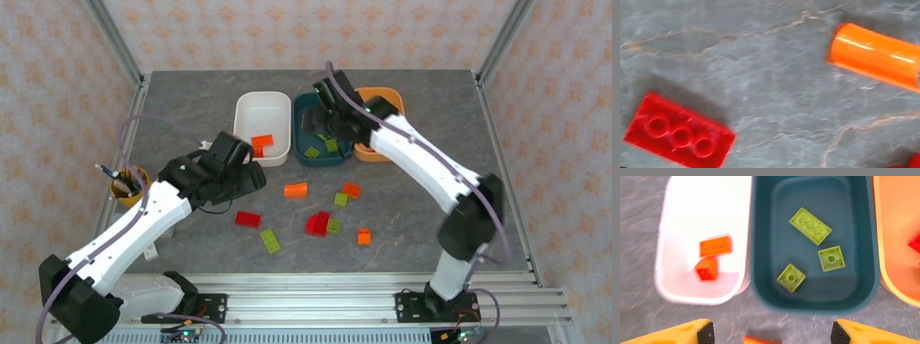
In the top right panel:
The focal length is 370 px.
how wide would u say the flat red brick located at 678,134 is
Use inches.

1.3 in

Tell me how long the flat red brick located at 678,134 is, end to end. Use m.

Approximately 0.063 m.

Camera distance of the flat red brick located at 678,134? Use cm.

That's 23.3 cm.

